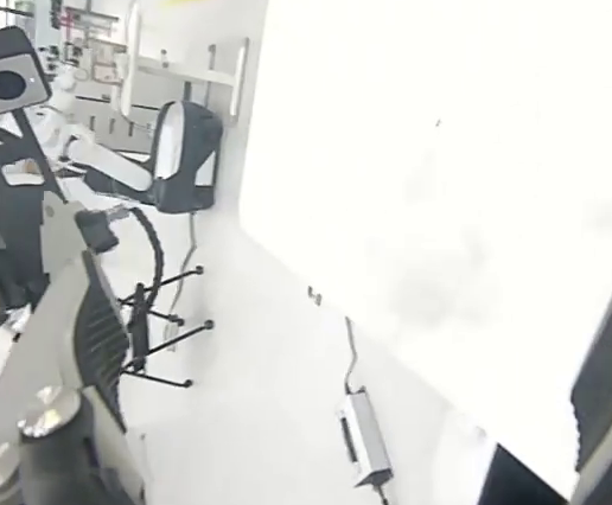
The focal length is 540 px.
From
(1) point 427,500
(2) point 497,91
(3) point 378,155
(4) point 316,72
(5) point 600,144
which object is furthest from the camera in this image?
(1) point 427,500

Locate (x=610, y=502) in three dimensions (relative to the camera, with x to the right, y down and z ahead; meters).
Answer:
(0.038, 0.030, 0.063)

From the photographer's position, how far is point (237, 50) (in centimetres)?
305.8

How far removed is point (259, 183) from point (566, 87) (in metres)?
0.545

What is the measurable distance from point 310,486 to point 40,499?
2232 millimetres

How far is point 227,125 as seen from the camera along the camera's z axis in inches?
125.11

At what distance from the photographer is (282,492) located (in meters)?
2.355

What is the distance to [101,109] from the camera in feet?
10.583

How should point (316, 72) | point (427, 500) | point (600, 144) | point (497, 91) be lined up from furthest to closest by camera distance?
point (427, 500) > point (316, 72) > point (497, 91) > point (600, 144)

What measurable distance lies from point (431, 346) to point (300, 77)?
1.365 ft

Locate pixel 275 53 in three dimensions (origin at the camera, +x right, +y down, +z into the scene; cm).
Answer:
(-4.1, -29.9, 77.7)

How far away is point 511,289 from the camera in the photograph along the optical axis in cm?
36.0

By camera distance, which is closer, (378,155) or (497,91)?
(497,91)

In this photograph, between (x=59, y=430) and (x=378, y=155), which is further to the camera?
(x=378, y=155)

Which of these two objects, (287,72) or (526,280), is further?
(287,72)

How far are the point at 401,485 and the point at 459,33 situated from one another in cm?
146.2

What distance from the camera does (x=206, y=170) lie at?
3373mm

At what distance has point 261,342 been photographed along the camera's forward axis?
2.653m

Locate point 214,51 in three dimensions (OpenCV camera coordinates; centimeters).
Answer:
(-58.3, -133.3, 344.9)

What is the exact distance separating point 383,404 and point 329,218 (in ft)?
3.980

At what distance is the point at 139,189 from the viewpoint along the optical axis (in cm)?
331.2

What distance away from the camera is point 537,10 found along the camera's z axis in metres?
0.341

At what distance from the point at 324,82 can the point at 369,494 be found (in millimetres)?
1496
